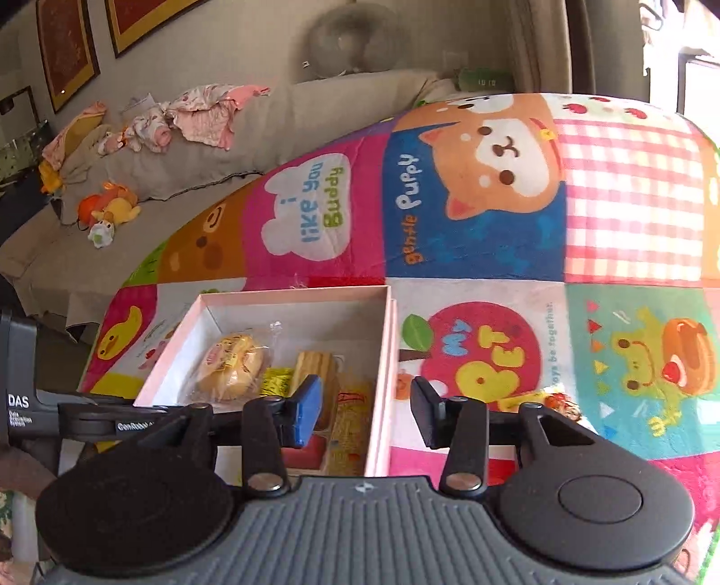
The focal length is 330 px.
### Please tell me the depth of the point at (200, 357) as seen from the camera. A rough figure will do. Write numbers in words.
thirty centimetres

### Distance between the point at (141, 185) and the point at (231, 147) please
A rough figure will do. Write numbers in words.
fifty-nine centimetres

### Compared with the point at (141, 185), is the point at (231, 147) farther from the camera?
no

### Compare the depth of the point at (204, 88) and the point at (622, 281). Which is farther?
the point at (204, 88)

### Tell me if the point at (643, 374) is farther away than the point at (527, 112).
no

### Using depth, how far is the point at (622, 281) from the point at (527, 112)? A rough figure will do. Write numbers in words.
twenty-two centimetres

